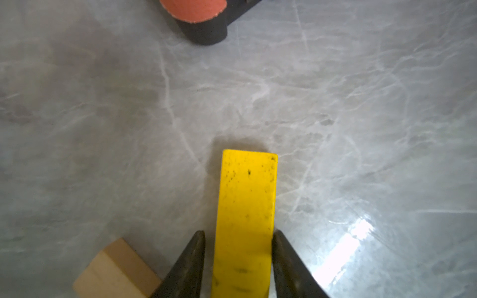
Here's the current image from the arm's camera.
I want to touch the yellow block near (246, 213). How should I move, in my own frame? Right 0.4 cm / up 2.1 cm / back 0.0 cm.
